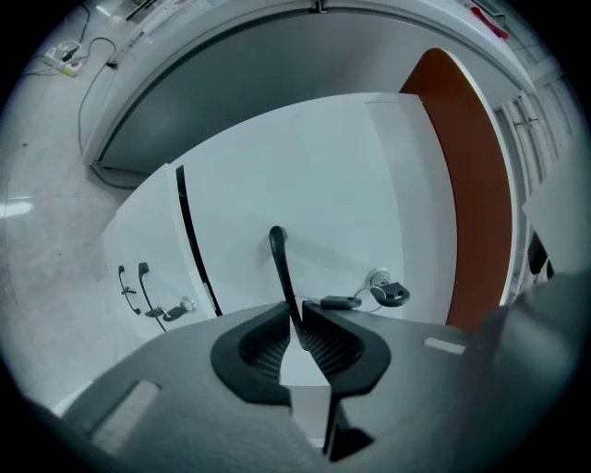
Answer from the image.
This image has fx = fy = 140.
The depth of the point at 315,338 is 8.3 centimetres.
